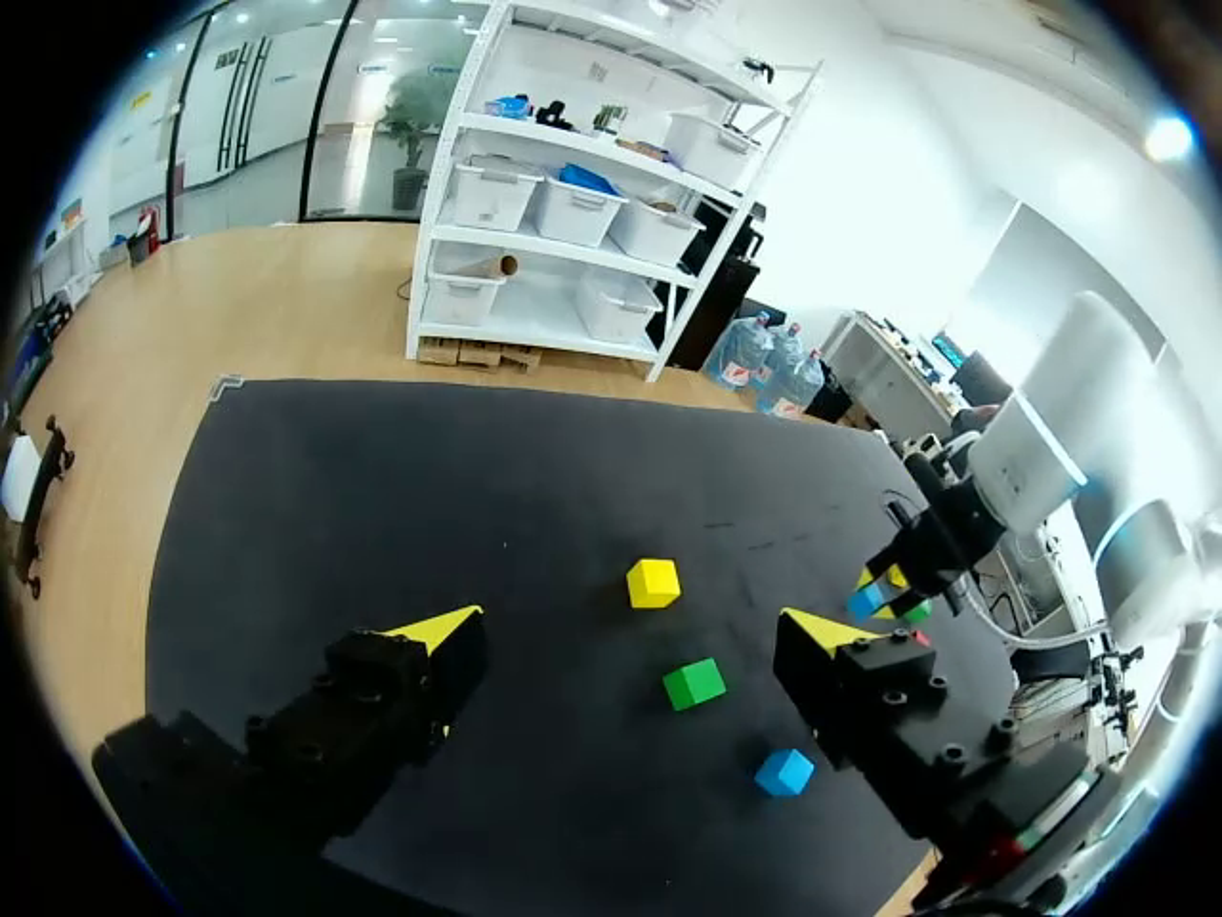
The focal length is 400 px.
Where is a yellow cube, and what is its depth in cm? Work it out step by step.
Position in the image: (652, 577)
Edges: (629, 584), (678, 584)
Size in pixels = 678 − 629 = 49 px
Actual size ≈ 3.9 cm
Depth = focal length × actual size ÷ size in pixels = 400 × 3.9 ÷ 49 = 31.8 cm
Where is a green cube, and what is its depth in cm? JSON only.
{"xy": [697, 682], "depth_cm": 25.4}
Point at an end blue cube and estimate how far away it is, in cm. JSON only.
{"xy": [783, 774], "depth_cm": 22.1}
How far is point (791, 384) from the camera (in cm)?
199.1
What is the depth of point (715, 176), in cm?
116.8
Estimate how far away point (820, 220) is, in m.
1.910
